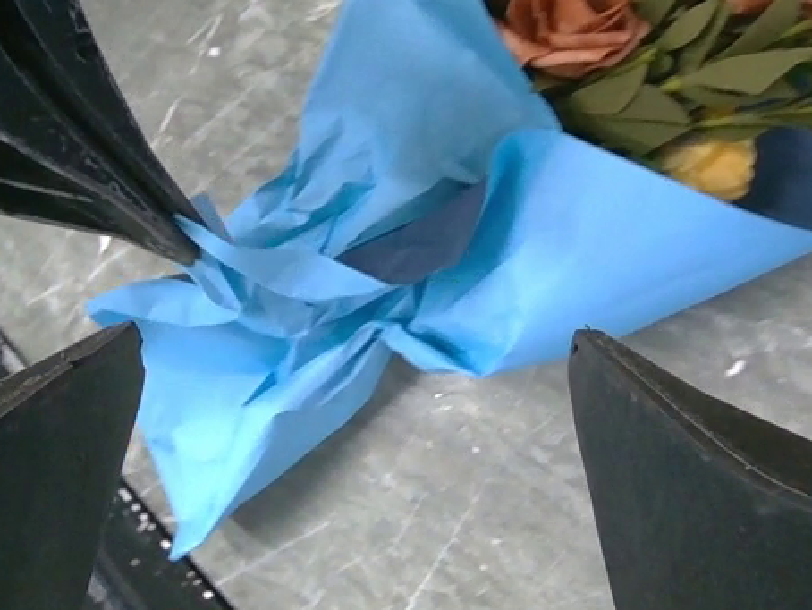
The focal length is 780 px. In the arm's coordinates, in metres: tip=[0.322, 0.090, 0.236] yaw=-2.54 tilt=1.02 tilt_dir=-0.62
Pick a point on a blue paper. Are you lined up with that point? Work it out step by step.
Blue paper: at (453, 237)
Where the gripper would land if lowered vertically: (618, 314)
Gap right in the picture ~ -0.052 m
Gap up in the picture ~ 0.032 m
Picture right, in the arm's axes = (cos(yaw), sin(yaw)) = (cos(-2.54), sin(-2.54)) = (-0.824, -0.566)
Picture up, in the arm's axes = (-sin(yaw), cos(yaw)) = (0.566, -0.824)
Move = gap right * picture right + gap up * picture up = -0.052 * (-0.824, -0.566) + 0.032 * (0.566, -0.824) = (0.061, 0.003) m
Target = tip + move = (0.322, 0.090) + (0.061, 0.003) = (0.383, 0.093) m
Distance to move = sqrt(0.061**2 + 0.003**2) = 0.061 m
Lined up (within 0.02 m)? 0.061 >= 0.02, so no
